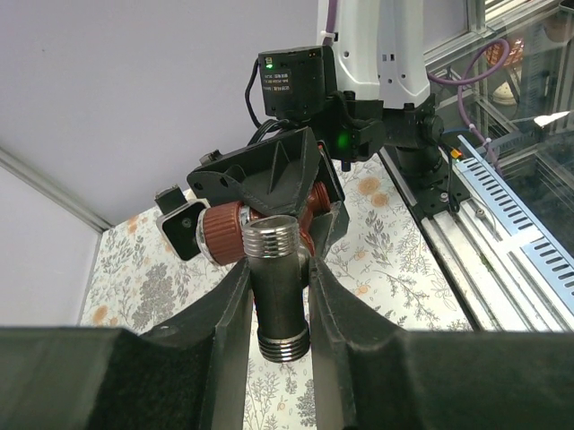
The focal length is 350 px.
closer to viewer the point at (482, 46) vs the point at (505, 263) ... point at (505, 263)
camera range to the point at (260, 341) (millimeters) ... 127
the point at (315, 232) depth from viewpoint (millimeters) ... 204
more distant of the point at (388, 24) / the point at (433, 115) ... point at (433, 115)
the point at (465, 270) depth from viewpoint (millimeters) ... 458
